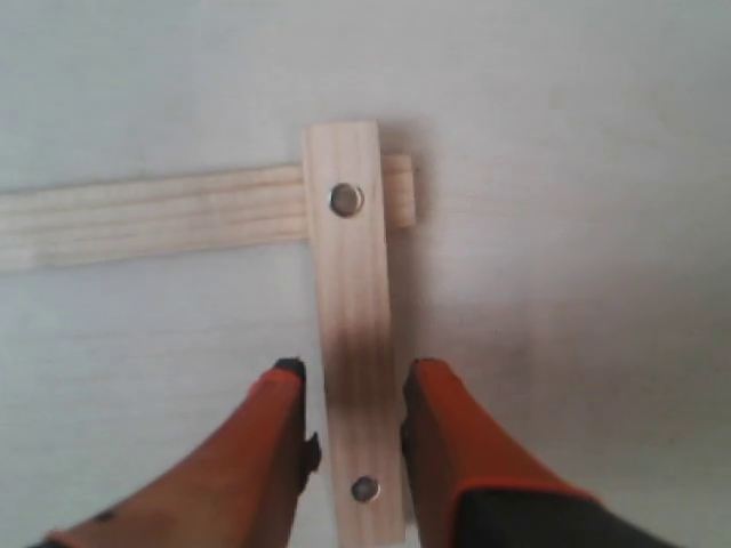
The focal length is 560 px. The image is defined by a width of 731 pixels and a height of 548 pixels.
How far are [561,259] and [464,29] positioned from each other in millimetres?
66

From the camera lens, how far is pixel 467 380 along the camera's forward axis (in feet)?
0.508

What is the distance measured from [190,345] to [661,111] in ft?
0.453

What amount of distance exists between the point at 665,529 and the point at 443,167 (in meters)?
0.126

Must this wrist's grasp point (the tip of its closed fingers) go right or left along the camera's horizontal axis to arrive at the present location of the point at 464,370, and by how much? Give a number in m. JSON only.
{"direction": "right", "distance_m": 0.028}

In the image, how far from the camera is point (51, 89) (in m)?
0.134

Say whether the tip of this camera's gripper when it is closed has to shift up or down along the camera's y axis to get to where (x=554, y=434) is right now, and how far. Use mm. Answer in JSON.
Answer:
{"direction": "down", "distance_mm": 20}

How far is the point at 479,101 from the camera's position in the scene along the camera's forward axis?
0.477ft

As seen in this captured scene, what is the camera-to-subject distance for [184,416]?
0.482 ft

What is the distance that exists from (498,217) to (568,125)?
3.0cm

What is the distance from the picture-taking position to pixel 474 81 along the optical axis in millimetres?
145

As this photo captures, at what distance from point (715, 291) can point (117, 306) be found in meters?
0.161

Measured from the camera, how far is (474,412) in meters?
0.094

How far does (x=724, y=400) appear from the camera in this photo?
6.46 inches

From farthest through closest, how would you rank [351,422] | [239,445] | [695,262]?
1. [695,262]
2. [351,422]
3. [239,445]

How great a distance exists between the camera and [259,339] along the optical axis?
0.146 metres

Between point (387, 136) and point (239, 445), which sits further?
point (387, 136)

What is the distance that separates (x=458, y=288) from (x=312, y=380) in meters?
0.046

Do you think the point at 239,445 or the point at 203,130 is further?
the point at 203,130

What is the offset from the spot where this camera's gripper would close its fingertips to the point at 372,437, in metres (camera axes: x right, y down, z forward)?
(0.003, 0.014, 0.017)

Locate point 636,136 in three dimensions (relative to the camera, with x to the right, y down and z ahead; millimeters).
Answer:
(73, -30, 151)

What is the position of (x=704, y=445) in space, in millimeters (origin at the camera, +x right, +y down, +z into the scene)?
(99, 57, 165)

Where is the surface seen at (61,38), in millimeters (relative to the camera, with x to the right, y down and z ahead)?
(-71, -50, 133)

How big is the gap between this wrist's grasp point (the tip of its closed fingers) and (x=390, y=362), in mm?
17

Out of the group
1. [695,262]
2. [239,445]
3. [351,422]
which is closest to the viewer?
[239,445]

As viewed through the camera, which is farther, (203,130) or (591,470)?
(591,470)

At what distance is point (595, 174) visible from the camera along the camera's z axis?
5.95 inches
